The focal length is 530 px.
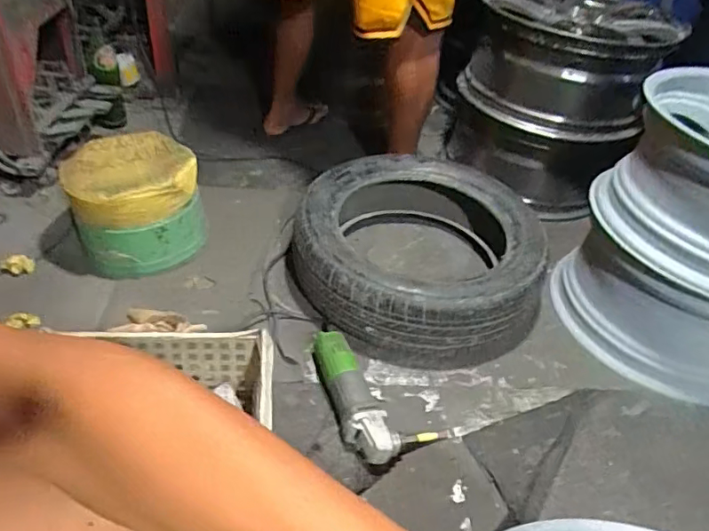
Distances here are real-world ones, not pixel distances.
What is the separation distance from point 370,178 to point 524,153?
0.40m

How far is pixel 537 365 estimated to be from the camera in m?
0.98

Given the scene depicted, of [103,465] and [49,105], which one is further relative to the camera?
[49,105]

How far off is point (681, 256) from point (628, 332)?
0.17 m

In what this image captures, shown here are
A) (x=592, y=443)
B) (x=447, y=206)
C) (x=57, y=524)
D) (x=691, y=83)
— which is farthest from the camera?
(x=447, y=206)

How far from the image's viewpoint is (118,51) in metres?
1.77

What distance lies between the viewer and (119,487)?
0.24 meters

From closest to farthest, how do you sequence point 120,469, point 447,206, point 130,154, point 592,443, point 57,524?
1. point 120,469
2. point 57,524
3. point 592,443
4. point 130,154
5. point 447,206

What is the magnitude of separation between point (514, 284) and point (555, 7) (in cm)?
76.7

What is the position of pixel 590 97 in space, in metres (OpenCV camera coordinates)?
(0.525, -0.375, 1.189)

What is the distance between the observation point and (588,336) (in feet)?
3.44

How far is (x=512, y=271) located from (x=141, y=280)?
28.20 inches

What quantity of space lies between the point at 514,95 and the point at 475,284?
55.1 cm

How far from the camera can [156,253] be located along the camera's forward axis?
1.04m

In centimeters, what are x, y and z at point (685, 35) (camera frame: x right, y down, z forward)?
(70.4, -49.0, 113.6)

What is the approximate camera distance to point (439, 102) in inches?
67.01

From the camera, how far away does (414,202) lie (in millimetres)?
1237

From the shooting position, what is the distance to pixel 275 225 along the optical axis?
1228mm

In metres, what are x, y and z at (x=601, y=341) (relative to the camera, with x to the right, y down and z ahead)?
(0.479, 0.147, 1.034)

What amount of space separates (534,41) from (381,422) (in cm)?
87.1

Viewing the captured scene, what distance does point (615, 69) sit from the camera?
113.9 centimetres

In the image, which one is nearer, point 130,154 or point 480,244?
point 130,154

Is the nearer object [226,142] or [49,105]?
[49,105]
